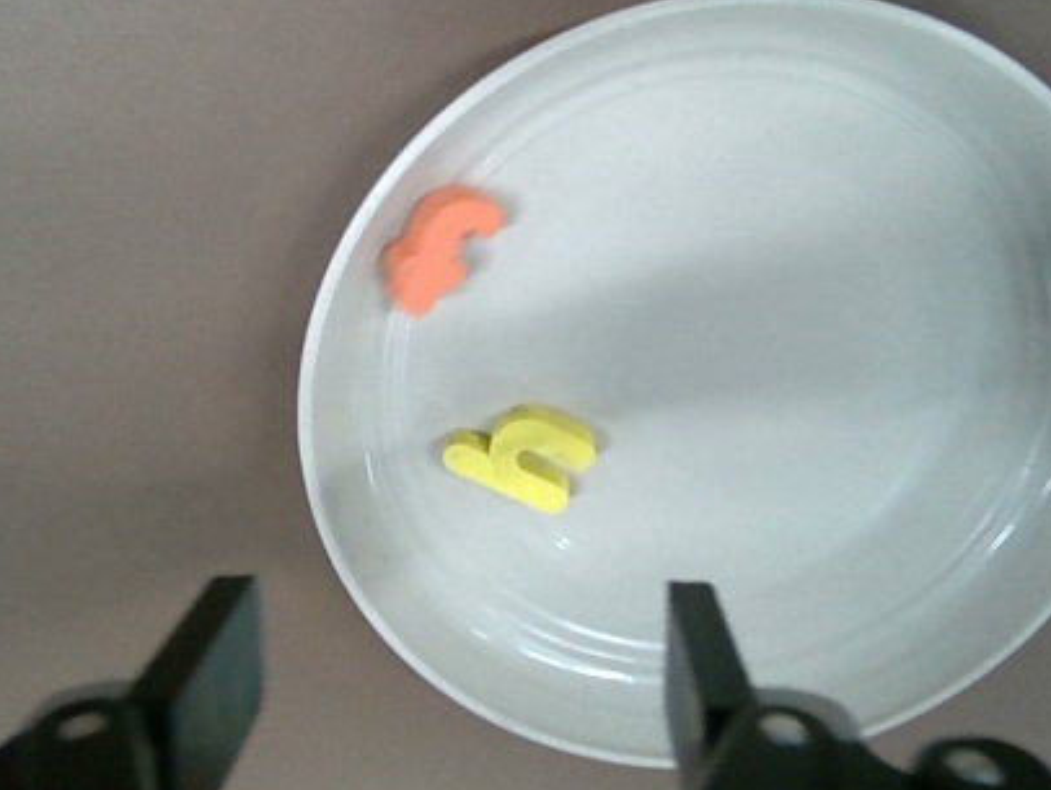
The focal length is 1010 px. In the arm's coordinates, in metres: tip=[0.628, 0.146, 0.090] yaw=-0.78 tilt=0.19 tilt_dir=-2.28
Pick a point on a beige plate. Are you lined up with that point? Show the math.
Beige plate: at (865, 309)
Where the gripper would land: (481, 404)
Gap right in the image: about 0.093 m
Gap up in the image: about 0.022 m
Image right, in the arm's axes = (cos(yaw), sin(yaw)) = (cos(-0.78), sin(-0.78)) = (0.711, -0.703)
Image up, in the arm's axes = (-sin(yaw), cos(yaw)) = (0.703, 0.711)
Move = gap right * image right + gap up * image up = 0.093 * (0.711, -0.703) + 0.022 * (0.703, 0.711) = (0.082, -0.050) m
Target = tip + move = (0.628, 0.146) + (0.082, -0.050) = (0.710, 0.096) m
Length of the move = sqrt(0.082^2 + (-0.050)^2) = 0.096 m
Lined up (within 0.02 m)? 0.096 >= 0.02, so no
